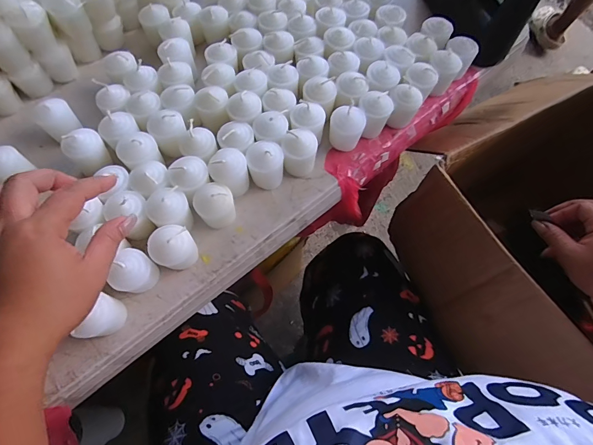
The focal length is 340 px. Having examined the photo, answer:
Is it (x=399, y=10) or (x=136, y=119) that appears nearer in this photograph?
(x=136, y=119)

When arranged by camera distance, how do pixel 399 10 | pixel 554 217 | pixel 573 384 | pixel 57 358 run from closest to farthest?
1. pixel 57 358
2. pixel 573 384
3. pixel 554 217
4. pixel 399 10

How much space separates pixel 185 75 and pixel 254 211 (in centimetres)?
18.5

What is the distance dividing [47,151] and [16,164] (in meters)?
0.057

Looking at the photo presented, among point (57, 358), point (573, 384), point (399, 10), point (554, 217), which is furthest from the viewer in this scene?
point (399, 10)

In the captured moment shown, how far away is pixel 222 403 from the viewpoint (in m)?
0.403

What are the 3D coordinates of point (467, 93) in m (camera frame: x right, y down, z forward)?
(0.229, -0.173, 0.451)

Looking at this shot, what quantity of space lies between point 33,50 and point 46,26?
0.038 meters

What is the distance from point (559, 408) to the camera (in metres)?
0.212

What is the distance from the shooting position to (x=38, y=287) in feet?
0.676

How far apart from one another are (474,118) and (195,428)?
580mm

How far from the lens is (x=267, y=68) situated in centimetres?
39.3

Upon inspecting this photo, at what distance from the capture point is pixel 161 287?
0.330 meters

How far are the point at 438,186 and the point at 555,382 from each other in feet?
0.821

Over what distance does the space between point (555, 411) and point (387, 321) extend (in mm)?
239

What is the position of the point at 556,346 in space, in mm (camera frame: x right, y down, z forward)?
(278, 133, 361)

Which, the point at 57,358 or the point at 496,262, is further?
the point at 496,262

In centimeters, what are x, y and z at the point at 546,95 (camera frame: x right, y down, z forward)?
(37.1, -18.9, 50.0)

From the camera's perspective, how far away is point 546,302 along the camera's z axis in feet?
1.185

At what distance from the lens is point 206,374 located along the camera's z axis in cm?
43.0

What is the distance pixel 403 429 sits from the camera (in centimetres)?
19.3

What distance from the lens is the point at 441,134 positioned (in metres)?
0.504
